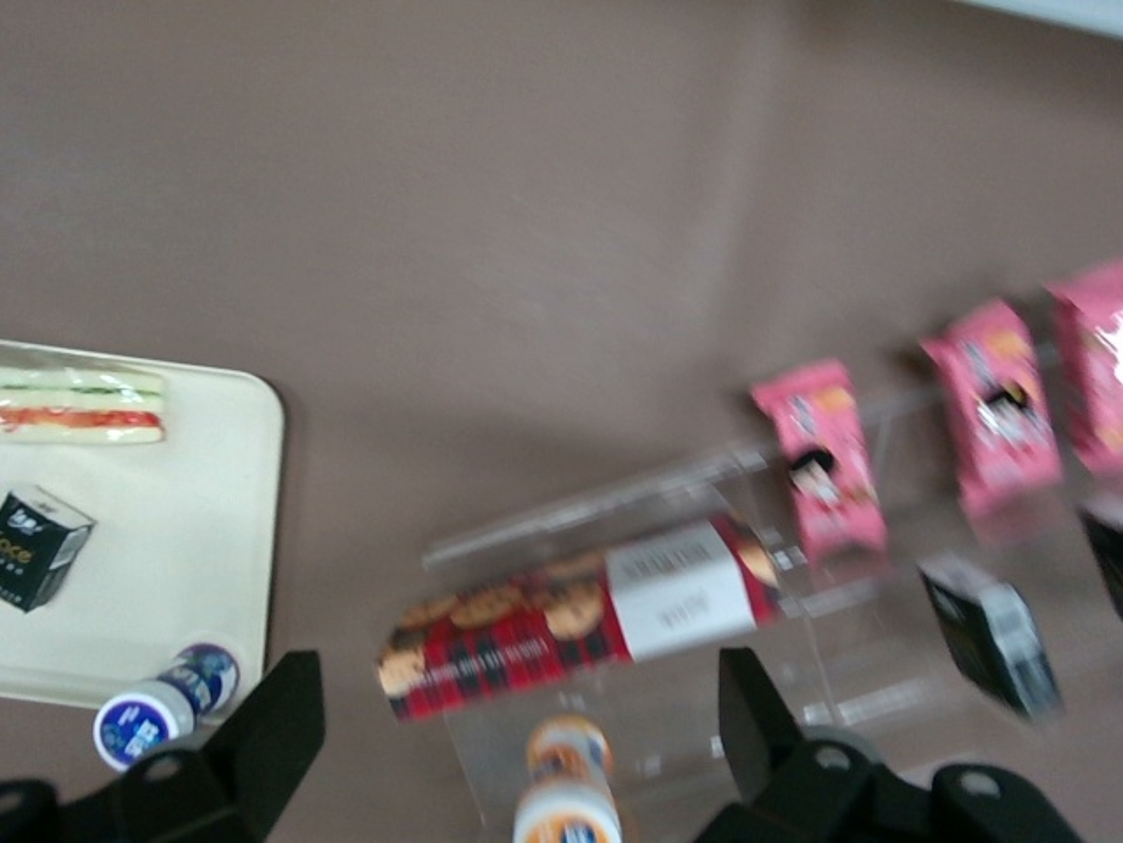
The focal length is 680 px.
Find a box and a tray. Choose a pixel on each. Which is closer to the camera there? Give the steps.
Box: at (644, 598), depth ≈ 38.7 cm
Tray: at (172, 569), depth ≈ 50.7 cm
Comparison: 38.7 < 50.7
Closer to the camera: box
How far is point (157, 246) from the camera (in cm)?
48.6
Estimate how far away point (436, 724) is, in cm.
51.6
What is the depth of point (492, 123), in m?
0.47
